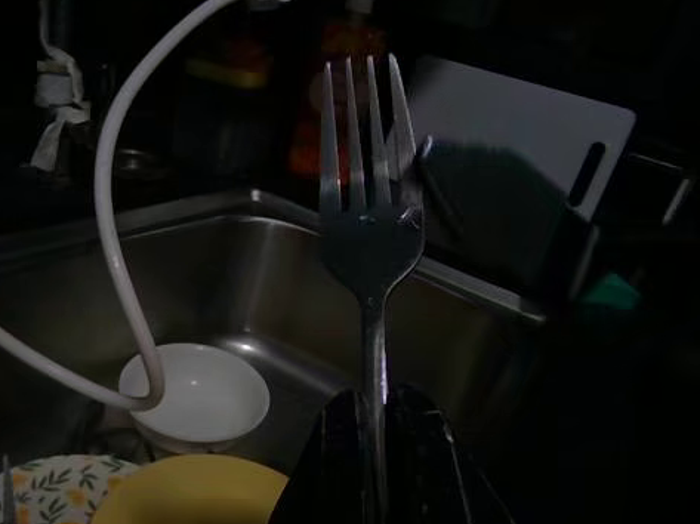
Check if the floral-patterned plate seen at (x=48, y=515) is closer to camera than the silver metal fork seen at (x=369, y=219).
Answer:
Nope.
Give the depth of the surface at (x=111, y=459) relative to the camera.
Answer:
0.499 m.
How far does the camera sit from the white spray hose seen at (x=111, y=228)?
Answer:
0.370 m.
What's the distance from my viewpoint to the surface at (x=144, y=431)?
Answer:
0.540 m.
